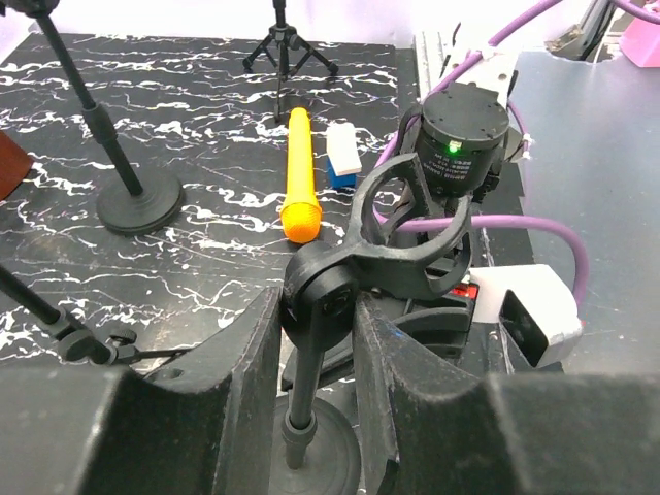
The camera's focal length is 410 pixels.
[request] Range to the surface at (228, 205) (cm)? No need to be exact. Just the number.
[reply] 53
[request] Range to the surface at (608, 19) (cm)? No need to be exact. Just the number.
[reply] 68
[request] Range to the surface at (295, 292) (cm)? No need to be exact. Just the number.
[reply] 13
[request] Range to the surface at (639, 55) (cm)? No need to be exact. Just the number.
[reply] 71
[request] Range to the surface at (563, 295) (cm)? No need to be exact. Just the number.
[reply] 24
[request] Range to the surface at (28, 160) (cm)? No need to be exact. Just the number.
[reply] 56
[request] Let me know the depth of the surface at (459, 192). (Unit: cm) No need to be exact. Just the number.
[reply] 28
